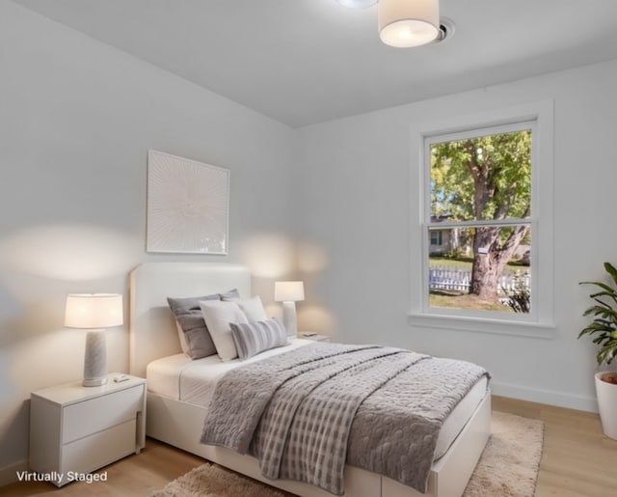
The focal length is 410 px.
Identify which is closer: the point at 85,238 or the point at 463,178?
the point at 85,238

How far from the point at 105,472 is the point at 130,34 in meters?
2.77

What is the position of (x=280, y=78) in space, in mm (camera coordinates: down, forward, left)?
(-1435, 3482, 240)

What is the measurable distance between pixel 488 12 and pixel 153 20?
2.09 m

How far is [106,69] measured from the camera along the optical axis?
2902 mm

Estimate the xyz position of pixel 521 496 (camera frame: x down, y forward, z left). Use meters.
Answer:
(1.27, 2.11, -1.09)

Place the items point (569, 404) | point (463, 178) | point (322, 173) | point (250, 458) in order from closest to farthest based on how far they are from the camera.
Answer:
point (250, 458) → point (569, 404) → point (463, 178) → point (322, 173)

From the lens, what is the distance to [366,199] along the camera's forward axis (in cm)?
431

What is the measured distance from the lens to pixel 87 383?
250 centimetres

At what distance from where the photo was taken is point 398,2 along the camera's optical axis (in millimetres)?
1826

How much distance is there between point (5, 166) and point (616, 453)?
409 cm

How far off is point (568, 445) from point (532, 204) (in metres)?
1.88

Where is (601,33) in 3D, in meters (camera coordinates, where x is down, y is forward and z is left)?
(-1.44, 2.76, -1.96)

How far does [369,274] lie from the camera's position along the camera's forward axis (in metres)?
4.26

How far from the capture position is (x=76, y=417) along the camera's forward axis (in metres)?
2.27

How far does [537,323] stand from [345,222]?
6.68 ft

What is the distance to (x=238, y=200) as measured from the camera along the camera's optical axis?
4.00 meters

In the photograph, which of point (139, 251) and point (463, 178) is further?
point (463, 178)

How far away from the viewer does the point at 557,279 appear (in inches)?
132

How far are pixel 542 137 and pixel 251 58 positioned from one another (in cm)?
245

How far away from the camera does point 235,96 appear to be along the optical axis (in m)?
3.83

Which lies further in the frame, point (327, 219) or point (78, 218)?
point (327, 219)

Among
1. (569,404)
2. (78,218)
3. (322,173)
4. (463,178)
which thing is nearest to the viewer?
(78,218)
